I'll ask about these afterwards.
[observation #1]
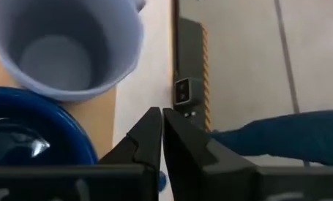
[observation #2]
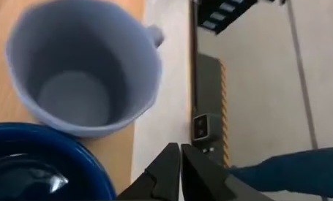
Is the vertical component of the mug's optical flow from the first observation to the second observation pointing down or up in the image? Down.
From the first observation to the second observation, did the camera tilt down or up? Up.
